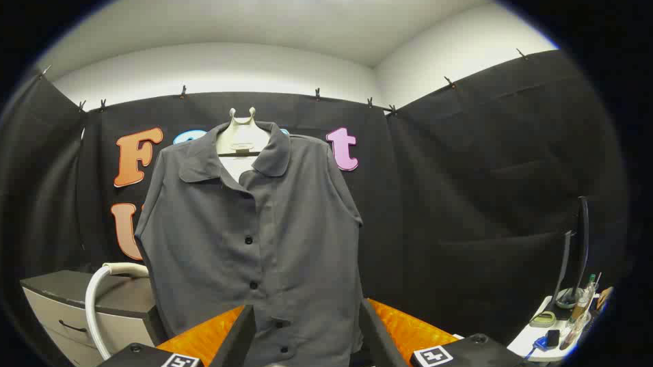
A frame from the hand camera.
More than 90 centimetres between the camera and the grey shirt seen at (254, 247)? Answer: no
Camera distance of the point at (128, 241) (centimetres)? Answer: 72.6 centimetres
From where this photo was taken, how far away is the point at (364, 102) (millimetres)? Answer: 1561 millimetres
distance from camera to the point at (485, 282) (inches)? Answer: 30.9 inches
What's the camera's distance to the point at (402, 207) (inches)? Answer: 51.9 inches
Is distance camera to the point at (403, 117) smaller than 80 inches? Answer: yes
